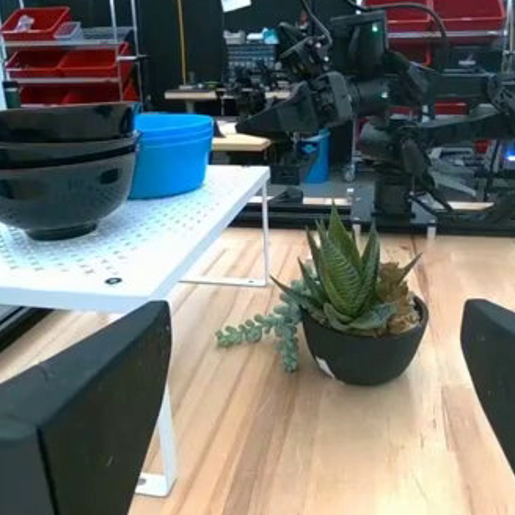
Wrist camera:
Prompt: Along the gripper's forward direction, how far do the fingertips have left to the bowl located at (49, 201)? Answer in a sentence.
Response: The bowl located at (49, 201) is 19.7 cm ahead.

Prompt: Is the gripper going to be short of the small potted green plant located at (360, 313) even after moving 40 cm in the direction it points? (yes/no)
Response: no

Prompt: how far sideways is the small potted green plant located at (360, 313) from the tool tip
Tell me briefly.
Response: 5.2 cm to the right, more or less.

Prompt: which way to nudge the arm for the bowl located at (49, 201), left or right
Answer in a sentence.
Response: I'd say left.

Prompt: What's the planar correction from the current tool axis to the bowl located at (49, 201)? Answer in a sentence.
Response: You'd move 14.7 cm to the left and 2.7 cm down.

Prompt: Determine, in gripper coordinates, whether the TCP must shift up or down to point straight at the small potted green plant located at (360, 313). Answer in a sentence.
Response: Shift down.

